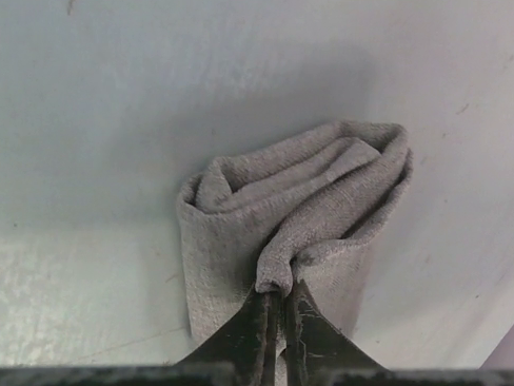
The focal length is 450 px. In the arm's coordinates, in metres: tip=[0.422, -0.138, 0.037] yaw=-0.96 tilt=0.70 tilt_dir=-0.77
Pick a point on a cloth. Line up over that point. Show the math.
Cloth: at (304, 203)
Going straight down, the gripper lands at: (239, 241)
Error right in the picture ≈ 0.017 m
Error up in the picture ≈ 0.019 m
Picture right, in the arm's axes = (cos(yaw), sin(yaw)) = (cos(-0.96), sin(-0.96)) = (0.574, -0.819)
Picture up, in the arm's axes = (-sin(yaw), cos(yaw)) = (0.819, 0.574)
Move = error right × picture right + error up × picture up = 0.017 × (0.574, -0.819) + 0.019 × (0.819, 0.574) = (0.025, -0.003) m
Goal = tip + move = (0.422, -0.138) + (0.025, -0.003) = (0.447, -0.141) m
Length of the move = √(0.025² + (-0.003)²) = 0.025 m
Lined up before moving (within 0.02 m)? 0.025 ≥ 0.02, so no
